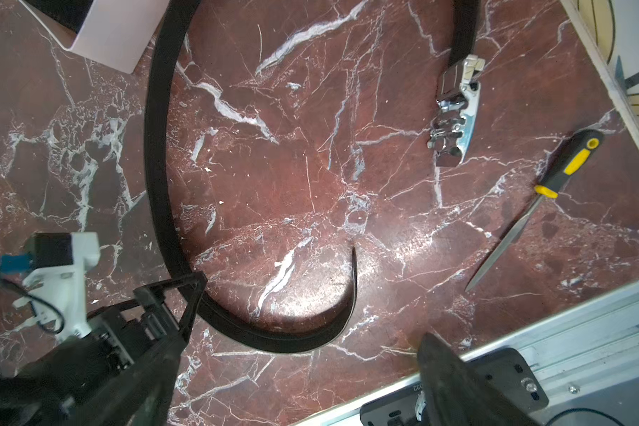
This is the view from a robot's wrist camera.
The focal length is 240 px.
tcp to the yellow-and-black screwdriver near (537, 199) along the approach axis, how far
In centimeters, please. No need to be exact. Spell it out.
Sixteen centimetres.
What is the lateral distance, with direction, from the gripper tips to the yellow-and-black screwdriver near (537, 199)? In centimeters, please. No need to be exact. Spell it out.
Right: twenty-four centimetres.
